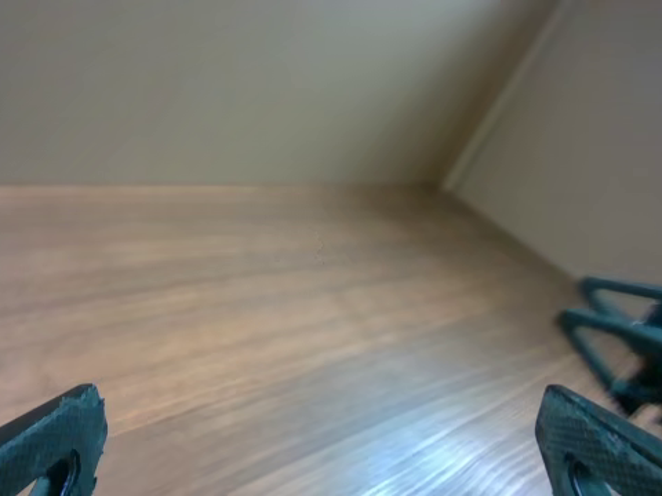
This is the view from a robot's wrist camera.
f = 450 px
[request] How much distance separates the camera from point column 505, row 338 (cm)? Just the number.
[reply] 63.6
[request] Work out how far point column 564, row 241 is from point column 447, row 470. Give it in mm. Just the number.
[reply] 653
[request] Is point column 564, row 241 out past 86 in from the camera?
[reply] No
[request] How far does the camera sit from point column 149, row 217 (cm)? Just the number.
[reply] 59.1
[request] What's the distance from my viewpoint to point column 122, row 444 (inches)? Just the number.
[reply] 13.2
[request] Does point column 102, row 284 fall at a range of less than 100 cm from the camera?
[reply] Yes
